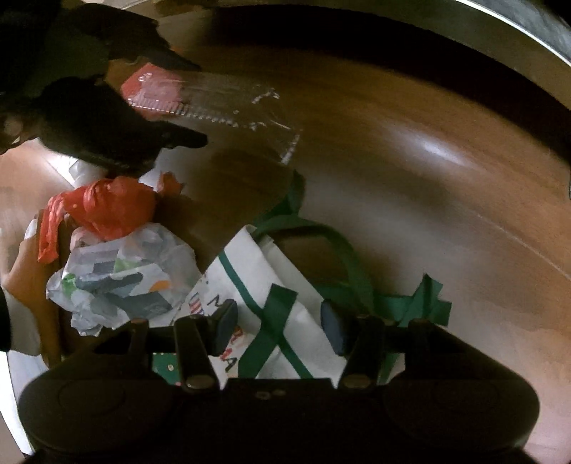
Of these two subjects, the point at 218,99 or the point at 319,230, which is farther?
the point at 218,99

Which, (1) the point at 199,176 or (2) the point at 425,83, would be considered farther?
(1) the point at 199,176

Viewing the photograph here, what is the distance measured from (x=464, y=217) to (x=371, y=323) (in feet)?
0.424

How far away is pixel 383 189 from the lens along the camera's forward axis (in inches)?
6.99

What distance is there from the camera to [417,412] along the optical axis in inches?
1.66

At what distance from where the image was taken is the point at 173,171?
9.31 inches

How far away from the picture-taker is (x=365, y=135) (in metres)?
0.182

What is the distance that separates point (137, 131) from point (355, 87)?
17.0 cm

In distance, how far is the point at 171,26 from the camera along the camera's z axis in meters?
0.265

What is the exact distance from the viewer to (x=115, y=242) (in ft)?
0.640

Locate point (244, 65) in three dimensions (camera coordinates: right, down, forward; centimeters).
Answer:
(-3.6, -17.6, 21.9)

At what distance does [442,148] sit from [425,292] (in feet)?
0.350

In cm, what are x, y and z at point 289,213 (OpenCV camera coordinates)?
(0.6, -2.2, 19.7)

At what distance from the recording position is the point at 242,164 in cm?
21.3

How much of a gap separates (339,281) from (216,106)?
193mm

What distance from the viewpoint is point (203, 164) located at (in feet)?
0.738

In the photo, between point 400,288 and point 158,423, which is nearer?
point 158,423

